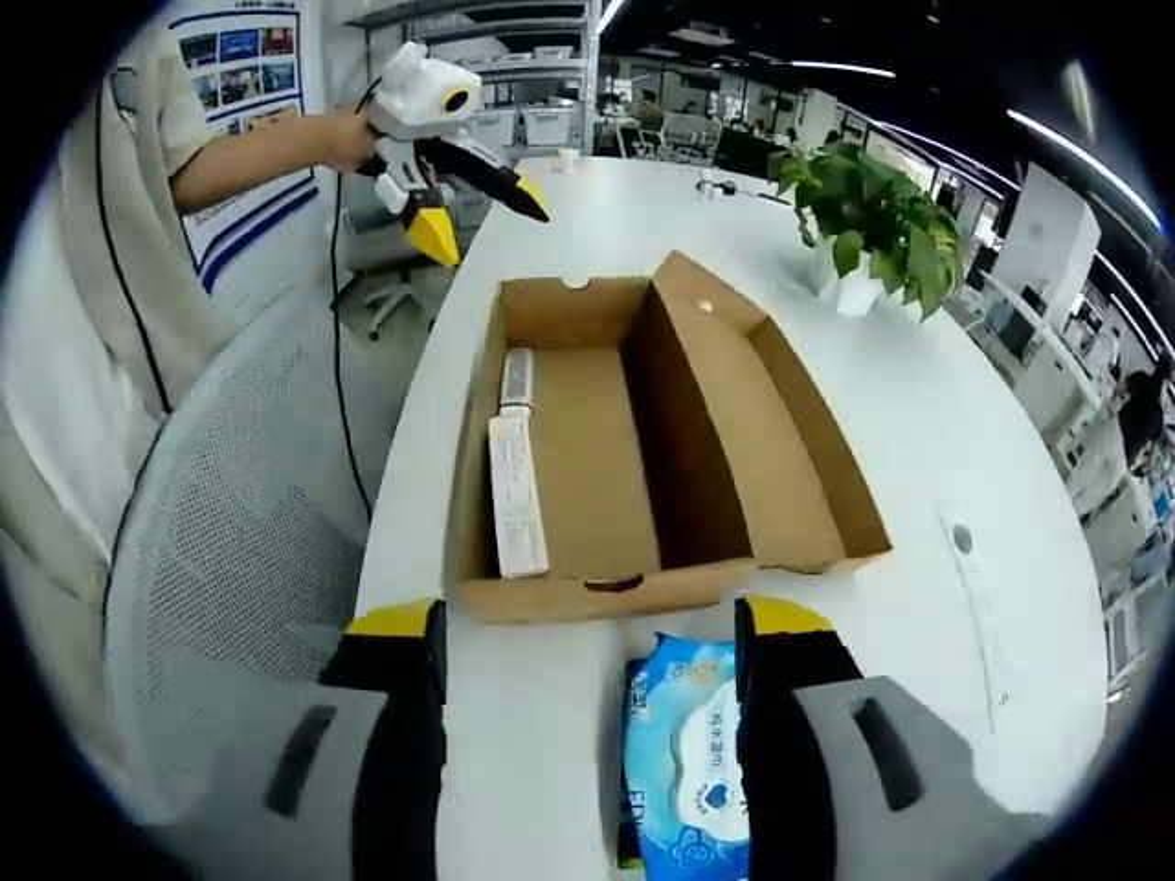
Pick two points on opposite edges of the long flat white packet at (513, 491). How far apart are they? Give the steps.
Actual size ~ 2.7 cm
Endpoints: (493, 494), (537, 489)
Size in pixels = sqrt((537 - 493)**2 + (494 - 489)**2) = 44 px
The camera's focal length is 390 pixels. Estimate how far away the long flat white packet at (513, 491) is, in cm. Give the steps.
Depth = focal length * actual size / size in pixels = 390 * 2.7 / 44 = 23.9 cm
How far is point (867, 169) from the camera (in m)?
0.329
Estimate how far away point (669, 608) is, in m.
0.229
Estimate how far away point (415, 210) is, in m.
0.195
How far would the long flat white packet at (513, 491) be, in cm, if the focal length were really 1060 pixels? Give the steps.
Depth = focal length * actual size / size in pixels = 1060 * 2.7 / 44 = 65.0 cm
